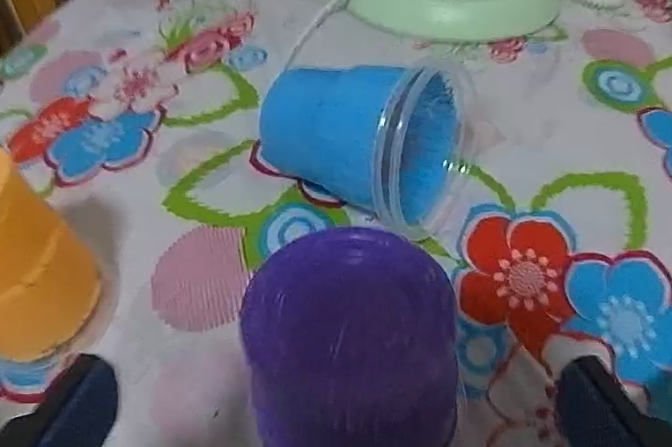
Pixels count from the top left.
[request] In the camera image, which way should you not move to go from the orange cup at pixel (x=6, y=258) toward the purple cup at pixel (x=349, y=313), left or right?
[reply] left
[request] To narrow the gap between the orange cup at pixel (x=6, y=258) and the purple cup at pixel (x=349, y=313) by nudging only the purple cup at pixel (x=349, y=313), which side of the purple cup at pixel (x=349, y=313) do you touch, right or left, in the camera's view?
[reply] right
